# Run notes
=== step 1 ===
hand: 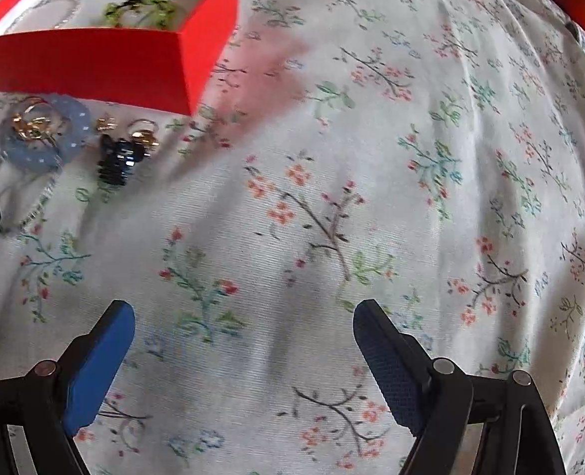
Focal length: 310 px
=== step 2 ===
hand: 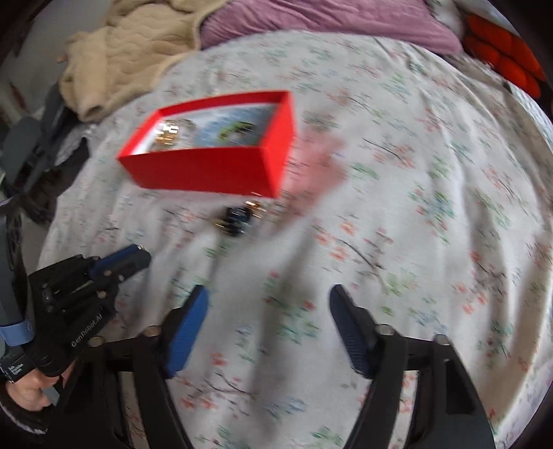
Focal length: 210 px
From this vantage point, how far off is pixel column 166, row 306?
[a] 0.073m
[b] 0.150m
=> b
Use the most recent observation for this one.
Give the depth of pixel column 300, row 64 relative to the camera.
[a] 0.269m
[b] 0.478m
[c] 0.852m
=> a
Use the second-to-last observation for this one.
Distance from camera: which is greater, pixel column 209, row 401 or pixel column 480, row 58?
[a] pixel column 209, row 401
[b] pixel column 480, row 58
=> b
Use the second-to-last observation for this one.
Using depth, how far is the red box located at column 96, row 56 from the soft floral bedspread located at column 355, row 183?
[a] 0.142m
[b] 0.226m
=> a
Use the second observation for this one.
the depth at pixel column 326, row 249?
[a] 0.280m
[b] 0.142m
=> b
